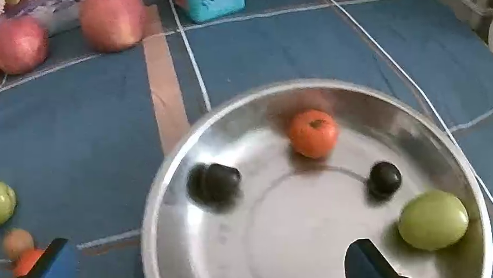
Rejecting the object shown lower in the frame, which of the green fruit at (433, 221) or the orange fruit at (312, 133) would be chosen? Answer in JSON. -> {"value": "the orange fruit"}
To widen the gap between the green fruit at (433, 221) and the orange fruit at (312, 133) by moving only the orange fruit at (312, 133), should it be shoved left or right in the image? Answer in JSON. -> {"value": "left"}
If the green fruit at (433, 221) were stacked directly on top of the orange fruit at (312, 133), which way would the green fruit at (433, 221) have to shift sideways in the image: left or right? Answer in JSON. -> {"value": "left"}
